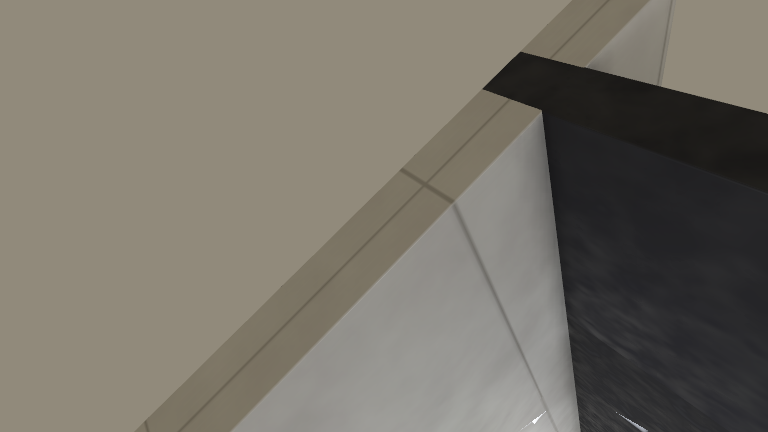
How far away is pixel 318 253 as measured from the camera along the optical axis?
0.35 m

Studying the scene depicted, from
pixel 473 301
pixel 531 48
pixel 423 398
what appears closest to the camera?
pixel 531 48

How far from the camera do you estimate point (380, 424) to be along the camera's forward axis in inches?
17.54

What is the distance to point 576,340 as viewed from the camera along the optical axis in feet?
2.57

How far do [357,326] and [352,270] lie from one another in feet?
0.15

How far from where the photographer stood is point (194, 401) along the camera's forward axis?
0.32 meters

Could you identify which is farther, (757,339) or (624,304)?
(624,304)

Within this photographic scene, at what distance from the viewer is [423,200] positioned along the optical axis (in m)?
0.34

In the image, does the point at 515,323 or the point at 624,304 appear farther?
the point at 515,323

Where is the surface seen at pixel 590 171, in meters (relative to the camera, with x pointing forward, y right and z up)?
(0.350, 0.180, 0.039)

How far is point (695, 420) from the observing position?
2.034 feet

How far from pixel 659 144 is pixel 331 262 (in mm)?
261

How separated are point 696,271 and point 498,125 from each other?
0.691 feet

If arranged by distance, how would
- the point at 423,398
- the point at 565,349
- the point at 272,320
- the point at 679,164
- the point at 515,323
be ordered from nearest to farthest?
the point at 679,164 → the point at 272,320 → the point at 423,398 → the point at 515,323 → the point at 565,349

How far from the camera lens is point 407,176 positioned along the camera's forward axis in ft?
1.18

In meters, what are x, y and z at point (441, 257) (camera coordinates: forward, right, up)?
(0.353, 0.051, -0.037)

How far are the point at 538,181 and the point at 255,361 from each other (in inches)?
12.02

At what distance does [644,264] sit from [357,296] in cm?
29.2

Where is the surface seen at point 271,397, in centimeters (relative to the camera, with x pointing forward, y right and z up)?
(30.0, -8.4, -13.6)

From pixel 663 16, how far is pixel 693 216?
21.9 cm

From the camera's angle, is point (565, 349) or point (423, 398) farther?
point (565, 349)

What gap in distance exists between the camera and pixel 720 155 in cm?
26.1

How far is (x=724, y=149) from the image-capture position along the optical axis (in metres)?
0.26
